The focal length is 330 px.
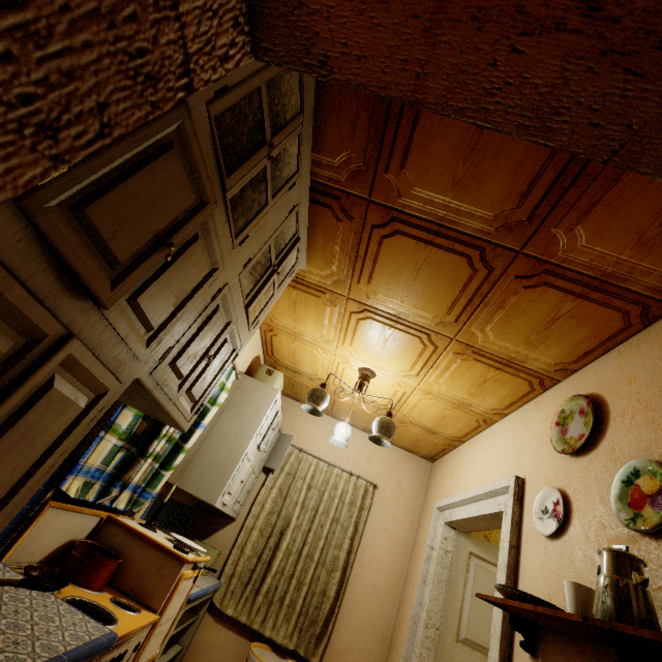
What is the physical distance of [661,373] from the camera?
1540 mm

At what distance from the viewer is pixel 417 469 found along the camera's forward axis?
429 cm

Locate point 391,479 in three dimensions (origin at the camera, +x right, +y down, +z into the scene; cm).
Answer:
(77, 188, 419)

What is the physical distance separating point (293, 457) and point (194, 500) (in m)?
1.17

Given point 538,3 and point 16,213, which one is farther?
point 16,213

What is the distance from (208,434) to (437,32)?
310 centimetres

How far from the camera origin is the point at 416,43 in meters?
0.62

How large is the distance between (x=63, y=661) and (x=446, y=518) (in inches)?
120

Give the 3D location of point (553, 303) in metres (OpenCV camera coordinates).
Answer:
(1.25, -0.15, 1.85)

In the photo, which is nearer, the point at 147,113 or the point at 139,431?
the point at 147,113

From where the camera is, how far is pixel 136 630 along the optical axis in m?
1.54

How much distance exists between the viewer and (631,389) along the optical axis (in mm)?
1673

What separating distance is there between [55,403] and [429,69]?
1.11m

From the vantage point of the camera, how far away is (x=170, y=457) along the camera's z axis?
8.20ft

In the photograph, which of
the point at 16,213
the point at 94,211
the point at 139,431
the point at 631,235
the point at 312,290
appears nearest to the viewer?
the point at 16,213

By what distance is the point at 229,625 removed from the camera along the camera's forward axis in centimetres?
329

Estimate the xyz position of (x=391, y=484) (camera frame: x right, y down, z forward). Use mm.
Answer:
(761, 1931, 4160)

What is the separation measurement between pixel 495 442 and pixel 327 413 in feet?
7.31

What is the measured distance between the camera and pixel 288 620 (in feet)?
10.8

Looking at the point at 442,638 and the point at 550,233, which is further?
the point at 442,638

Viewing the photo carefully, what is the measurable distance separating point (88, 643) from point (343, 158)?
2.23 m

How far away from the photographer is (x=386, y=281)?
223cm

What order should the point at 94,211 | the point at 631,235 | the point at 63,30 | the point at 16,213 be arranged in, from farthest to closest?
the point at 631,235, the point at 94,211, the point at 16,213, the point at 63,30
